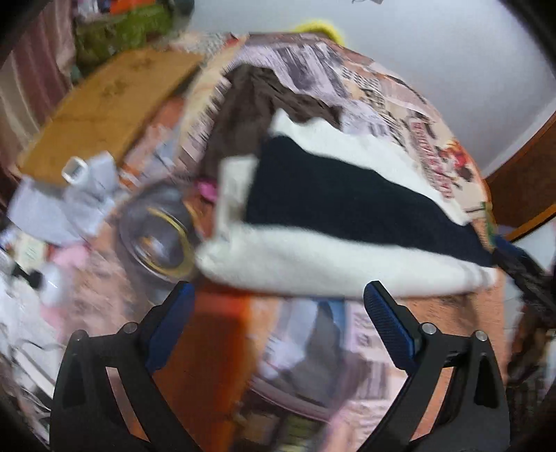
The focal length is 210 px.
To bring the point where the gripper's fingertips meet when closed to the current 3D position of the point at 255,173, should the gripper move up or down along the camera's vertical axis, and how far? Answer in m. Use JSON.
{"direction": "up", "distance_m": 0.074}

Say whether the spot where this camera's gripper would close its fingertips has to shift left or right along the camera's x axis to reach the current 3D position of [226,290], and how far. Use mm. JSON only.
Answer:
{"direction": "left", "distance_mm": 46}

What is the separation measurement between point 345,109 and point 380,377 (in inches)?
16.72

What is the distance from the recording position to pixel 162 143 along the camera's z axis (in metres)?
0.33

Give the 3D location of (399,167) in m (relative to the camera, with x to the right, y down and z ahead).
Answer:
(0.185, -0.088, 0.284)

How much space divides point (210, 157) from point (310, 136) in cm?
11.6

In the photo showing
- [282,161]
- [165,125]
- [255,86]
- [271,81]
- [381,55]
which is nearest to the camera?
[282,161]

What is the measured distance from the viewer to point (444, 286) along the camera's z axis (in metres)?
0.17

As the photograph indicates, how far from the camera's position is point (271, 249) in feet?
0.44

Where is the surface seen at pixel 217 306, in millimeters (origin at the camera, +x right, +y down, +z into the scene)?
(-54, 71, 170)

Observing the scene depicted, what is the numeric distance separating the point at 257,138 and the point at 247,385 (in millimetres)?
263

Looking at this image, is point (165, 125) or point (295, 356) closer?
point (295, 356)

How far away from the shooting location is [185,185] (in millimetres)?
245

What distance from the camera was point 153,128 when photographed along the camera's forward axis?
13.67 inches

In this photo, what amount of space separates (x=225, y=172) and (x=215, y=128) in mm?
77

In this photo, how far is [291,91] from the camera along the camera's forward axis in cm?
34.4

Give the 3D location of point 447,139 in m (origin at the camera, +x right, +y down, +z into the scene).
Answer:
(0.531, -0.266, 0.476)

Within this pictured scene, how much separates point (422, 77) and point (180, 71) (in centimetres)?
154.5

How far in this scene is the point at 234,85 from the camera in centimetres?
25.8

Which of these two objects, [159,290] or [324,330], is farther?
[159,290]

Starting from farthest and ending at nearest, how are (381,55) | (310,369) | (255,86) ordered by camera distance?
(381,55) > (255,86) > (310,369)

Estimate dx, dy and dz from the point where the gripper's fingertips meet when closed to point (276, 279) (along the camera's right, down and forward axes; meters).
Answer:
(-0.002, 0.001, 0.007)

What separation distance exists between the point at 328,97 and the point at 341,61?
7.32 inches

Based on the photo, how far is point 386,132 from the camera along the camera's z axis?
31.1cm

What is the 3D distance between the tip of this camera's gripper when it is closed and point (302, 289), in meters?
0.02

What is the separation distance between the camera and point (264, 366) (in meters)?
0.12
